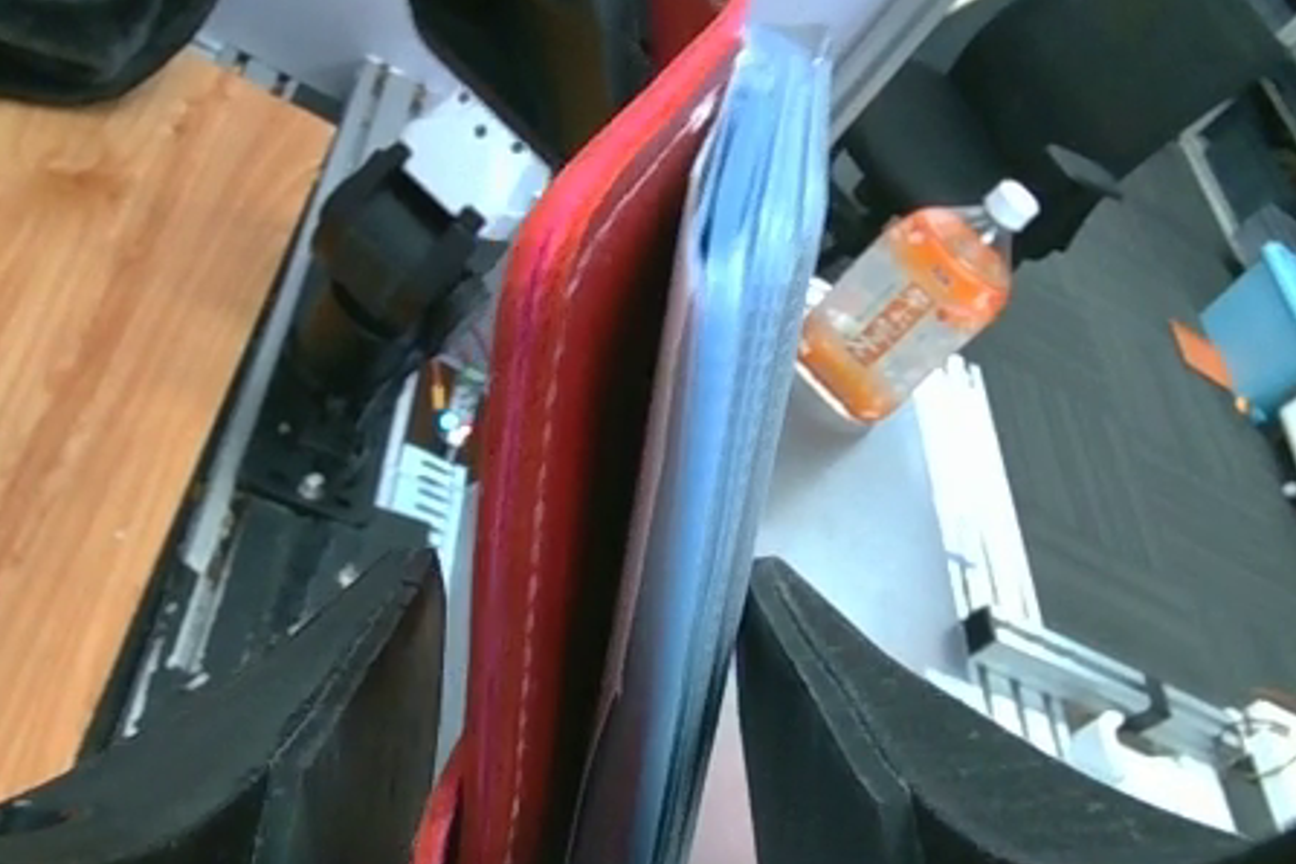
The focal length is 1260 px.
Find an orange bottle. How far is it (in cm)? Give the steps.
Position in the image: (920, 297)
Opposite edges: (821, 392), (1024, 189)
Size in pixels = sqrt((1024 - 821)^2 + (392 - 189)^2) = 287 px
True size: about 20.2 cm
Distance = focal length * true size / size in pixels = 1260 * 20.2 / 287 = 88.7 cm
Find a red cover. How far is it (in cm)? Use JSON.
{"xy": [595, 247], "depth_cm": 9.4}
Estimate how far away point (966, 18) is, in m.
2.831
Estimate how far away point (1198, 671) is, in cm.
269.1
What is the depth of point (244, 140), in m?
0.778
